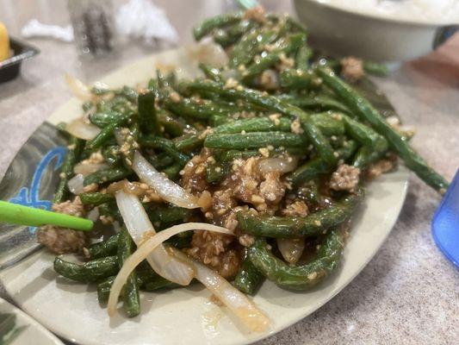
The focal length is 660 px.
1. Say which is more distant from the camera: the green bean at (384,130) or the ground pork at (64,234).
the green bean
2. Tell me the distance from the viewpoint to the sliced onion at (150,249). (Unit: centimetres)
32.6 centimetres
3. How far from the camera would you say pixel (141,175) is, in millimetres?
364 millimetres
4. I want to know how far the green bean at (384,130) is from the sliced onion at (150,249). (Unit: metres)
0.171 metres
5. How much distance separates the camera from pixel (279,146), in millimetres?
377 millimetres
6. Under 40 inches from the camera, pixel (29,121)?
yes
